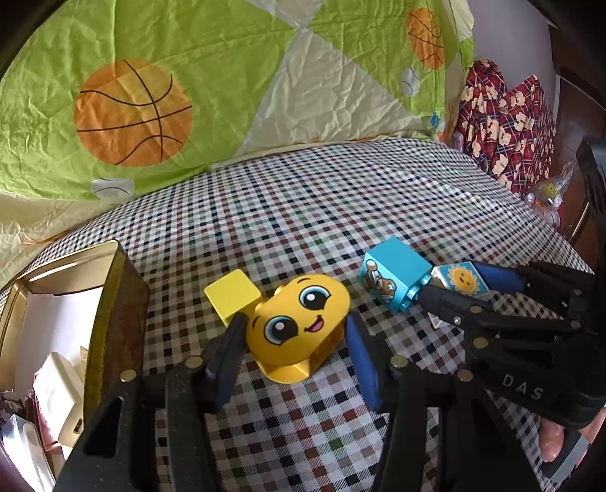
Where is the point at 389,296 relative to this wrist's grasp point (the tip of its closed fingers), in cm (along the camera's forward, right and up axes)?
(1.4, 6.2, 1.0)

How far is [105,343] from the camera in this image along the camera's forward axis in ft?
0.29

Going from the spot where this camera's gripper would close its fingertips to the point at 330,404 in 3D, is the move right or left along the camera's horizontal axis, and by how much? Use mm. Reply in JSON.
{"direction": "right", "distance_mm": 20}

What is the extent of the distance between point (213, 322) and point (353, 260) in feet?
0.39

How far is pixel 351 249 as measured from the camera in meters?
0.19

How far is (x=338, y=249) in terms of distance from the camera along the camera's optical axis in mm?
194

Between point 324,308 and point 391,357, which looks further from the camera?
point 324,308

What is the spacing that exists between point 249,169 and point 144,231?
167 millimetres

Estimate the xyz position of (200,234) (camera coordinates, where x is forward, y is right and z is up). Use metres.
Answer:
(0.216, -0.095, 0.024)

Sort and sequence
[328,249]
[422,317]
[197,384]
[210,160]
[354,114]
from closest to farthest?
[197,384], [422,317], [328,249], [210,160], [354,114]

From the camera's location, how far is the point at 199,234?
21.7cm

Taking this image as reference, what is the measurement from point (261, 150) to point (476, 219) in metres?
0.32

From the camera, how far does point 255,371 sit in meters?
0.12

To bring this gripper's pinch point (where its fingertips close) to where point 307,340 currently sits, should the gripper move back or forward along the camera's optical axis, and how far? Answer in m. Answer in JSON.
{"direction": "back", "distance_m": 0.027}

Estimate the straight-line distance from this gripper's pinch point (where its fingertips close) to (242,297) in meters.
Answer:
0.03

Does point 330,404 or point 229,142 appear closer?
point 330,404

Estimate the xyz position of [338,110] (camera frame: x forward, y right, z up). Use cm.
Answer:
(31.6, 6.8, 24.1)

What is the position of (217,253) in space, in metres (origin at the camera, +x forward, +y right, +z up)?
(0.198, -0.070, 0.005)

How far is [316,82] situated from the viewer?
0.27 meters

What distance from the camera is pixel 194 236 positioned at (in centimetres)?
21.5

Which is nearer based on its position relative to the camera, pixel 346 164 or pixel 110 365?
pixel 110 365

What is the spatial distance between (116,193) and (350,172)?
339 mm

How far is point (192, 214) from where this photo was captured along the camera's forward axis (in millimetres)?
242

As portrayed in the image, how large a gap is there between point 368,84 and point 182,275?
40.1 centimetres

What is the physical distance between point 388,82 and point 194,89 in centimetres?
33.1

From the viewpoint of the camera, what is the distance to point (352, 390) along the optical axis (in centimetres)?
11.5

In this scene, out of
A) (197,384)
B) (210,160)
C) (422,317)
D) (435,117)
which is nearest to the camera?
(197,384)
